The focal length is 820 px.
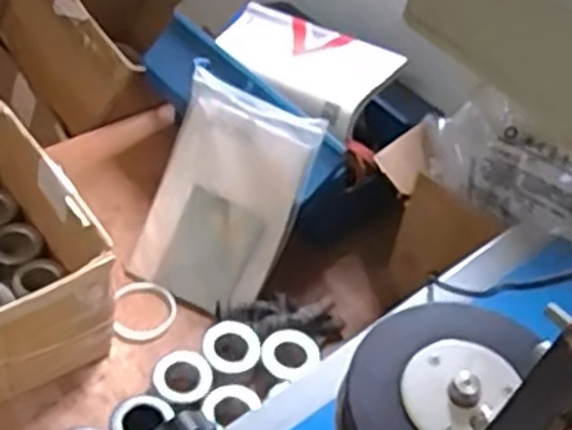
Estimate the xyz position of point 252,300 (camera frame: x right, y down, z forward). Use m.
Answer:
(-0.043, 0.106, 1.018)

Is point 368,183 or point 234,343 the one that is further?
point 368,183

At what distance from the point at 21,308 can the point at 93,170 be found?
40.3 centimetres

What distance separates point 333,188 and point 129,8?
2.360ft

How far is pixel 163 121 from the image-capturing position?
1.282m

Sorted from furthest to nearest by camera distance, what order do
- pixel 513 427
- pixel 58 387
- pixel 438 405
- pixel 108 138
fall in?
1. pixel 108 138
2. pixel 58 387
3. pixel 438 405
4. pixel 513 427

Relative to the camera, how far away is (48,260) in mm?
996

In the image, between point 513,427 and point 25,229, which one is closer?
point 513,427

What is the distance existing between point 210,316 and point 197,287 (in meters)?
0.041

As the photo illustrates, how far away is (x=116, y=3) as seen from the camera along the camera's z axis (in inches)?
59.90

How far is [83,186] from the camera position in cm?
110.7

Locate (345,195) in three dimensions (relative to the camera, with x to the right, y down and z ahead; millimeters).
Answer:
(76, -26, 1090)

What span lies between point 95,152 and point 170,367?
0.407m

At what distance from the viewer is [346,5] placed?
2.093 meters

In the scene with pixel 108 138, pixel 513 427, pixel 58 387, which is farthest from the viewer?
pixel 108 138

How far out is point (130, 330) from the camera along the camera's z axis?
99.1 cm

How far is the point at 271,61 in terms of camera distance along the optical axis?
44.41 inches

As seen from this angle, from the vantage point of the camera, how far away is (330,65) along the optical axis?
1.103 m

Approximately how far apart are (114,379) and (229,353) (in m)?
0.139

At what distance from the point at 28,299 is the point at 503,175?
1.767 ft

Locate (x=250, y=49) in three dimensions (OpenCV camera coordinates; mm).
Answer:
(-51, -234, 1153)

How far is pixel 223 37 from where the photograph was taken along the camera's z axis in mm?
1194

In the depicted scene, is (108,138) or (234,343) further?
(108,138)
